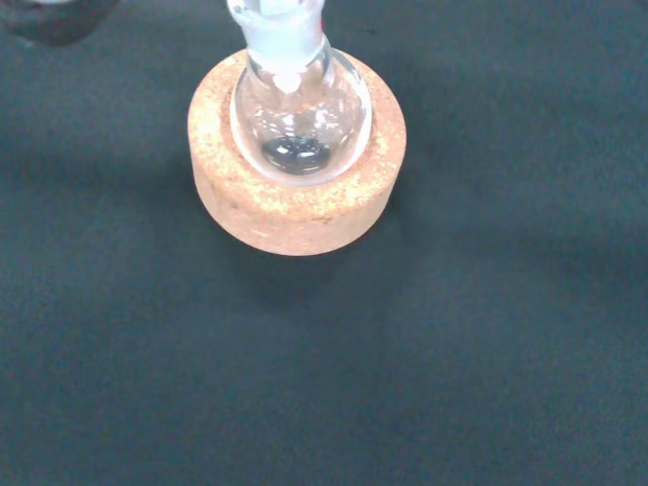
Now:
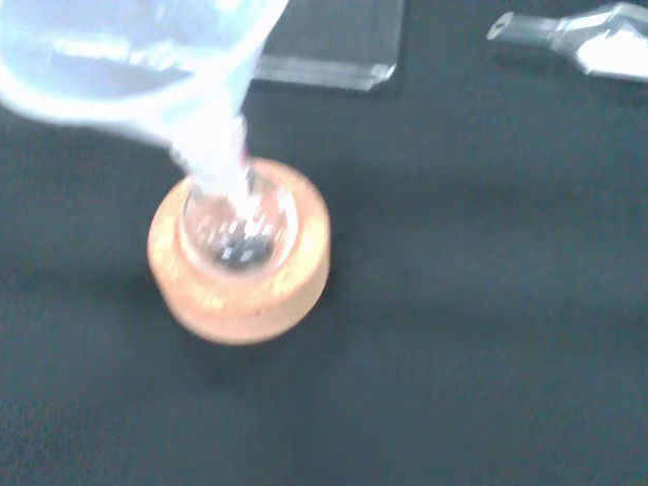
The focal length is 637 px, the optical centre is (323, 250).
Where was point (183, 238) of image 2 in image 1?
[234, 125]
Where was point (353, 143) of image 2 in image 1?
[413, 36]
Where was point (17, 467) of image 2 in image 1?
[16, 392]
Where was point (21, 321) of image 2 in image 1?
[15, 213]
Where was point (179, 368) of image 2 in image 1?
[216, 283]
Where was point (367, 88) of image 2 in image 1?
out of view
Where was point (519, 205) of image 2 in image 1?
[600, 123]
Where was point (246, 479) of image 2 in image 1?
[302, 415]
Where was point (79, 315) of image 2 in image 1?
[90, 211]
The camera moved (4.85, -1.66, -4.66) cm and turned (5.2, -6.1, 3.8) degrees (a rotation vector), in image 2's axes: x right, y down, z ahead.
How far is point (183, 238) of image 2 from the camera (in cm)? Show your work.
Match in image 1: (234, 125)
Lens distortion: small
With the camera's turn undone = (234, 125) rotated by (-5.2, 6.1, -3.8) degrees = (297, 189)
Parallax in x = 297 - 183 = 114 px
Pixels from centre = 297 - 323 = -26 px
Depth = (focal length * move right - pixels from centre * move ahead) / parallax = (637 * 4.85 - (-26) * (-4.66)) / 114 = (3089.45 - 121.16) / 114 = 2968.29 / 114 = 26.0 cm
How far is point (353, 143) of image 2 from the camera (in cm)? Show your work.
Match in image 1: (413, 36)
Lens distortion: small
With the camera's turn undone = (413, 36) rotated by (-5.2, 6.1, -3.8) degrees = (468, 87)
Parallax in x = 468 - 353 = 115 px
Pixels from centre = 468 - 323 = 145 px
Depth = (focal length * move right - pixels from centre * move ahead) / parallax = (637 * 4.85 - 145 * (-4.66)) / 115 = (3089.45 - (-675.7)) / 115 = 3765.15 / 115 = 32.7 cm
